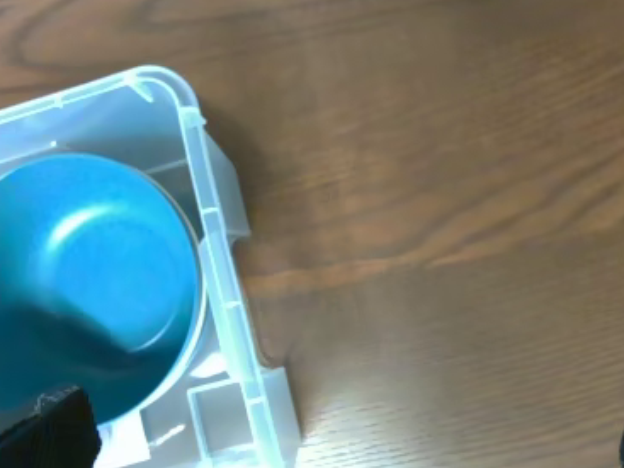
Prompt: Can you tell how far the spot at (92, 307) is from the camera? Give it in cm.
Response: Approximately 40.7 cm.

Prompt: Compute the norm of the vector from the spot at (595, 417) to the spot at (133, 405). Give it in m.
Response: The distance is about 0.311 m.

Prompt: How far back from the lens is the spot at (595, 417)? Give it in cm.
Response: About 37.6 cm.

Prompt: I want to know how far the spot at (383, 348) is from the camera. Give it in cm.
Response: Around 40.5 cm.

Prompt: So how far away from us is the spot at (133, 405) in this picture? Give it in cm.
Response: Approximately 33.5 cm.

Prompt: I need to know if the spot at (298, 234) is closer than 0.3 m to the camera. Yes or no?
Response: No.

